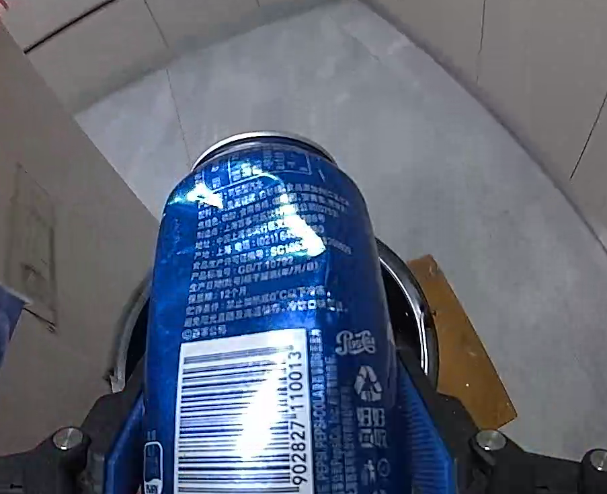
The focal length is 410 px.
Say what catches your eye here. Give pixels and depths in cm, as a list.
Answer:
- brown board [461,344]: 47.9 cm
- can [273,344]: 7.9 cm

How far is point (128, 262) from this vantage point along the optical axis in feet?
2.153

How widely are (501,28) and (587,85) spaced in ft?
0.996

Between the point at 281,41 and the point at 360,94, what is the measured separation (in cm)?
50.2

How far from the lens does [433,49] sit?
4.240ft

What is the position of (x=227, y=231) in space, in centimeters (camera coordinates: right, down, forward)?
(-1.8, -0.4, 9.6)

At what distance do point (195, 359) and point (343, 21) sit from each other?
1.800 m

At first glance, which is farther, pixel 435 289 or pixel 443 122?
pixel 443 122

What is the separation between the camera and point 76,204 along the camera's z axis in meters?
0.536

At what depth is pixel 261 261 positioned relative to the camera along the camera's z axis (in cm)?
9.0

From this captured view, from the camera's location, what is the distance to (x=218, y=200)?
0.101 meters

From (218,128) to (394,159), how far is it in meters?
0.621

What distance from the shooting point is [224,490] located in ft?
0.210

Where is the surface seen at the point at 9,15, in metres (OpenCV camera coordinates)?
(-1.131, -0.916, 1.123)

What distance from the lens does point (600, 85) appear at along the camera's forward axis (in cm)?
66.3

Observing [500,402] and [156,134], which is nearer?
[500,402]

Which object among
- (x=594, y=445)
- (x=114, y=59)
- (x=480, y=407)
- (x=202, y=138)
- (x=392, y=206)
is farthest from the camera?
(x=114, y=59)

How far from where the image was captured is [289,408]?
2.85 inches
